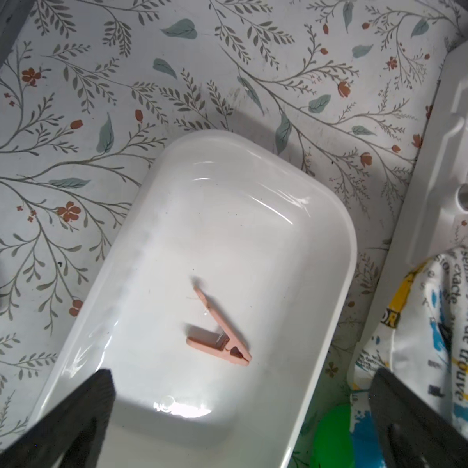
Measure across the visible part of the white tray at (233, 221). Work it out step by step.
Physical span ≈ 16.0 cm
Opposite edges: (102, 269), (319, 373)
Span in pixels = √((319 - 102)² + (373 - 269)²) = 241 px
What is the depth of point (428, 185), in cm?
26.7
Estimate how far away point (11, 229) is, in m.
0.203
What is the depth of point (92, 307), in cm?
15.7
